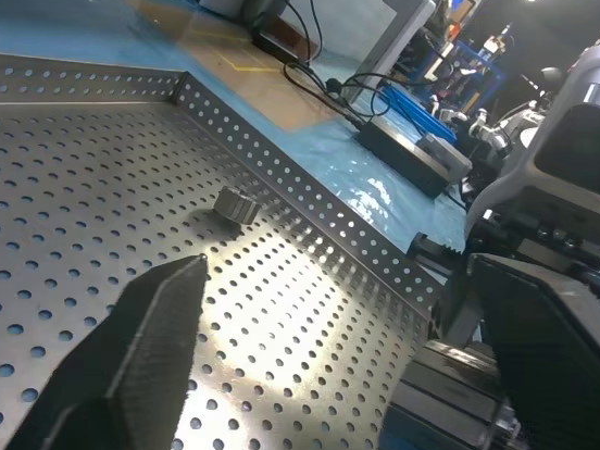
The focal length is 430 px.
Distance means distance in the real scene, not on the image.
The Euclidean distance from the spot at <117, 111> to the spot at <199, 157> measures 8.3 cm.
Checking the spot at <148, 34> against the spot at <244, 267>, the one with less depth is the spot at <244, 267>.
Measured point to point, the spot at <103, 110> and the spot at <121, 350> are 36.4 cm apart.
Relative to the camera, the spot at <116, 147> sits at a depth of 34.2 cm.
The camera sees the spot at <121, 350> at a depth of 6.2 cm.
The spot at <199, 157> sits 41.1 cm from the camera.
